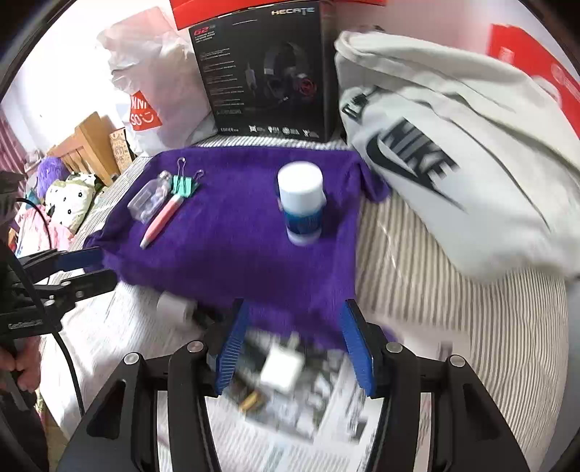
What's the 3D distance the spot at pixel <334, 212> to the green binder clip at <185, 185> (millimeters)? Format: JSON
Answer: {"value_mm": 205}
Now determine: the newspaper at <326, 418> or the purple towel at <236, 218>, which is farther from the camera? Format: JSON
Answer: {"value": "purple towel"}
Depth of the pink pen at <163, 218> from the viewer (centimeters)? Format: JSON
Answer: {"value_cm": 25.3}
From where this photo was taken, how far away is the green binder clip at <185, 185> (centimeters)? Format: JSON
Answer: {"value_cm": 27.7}
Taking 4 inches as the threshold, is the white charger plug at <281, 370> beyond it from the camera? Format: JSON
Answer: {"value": true}
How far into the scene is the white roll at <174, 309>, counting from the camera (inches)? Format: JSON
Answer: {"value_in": 6.8}
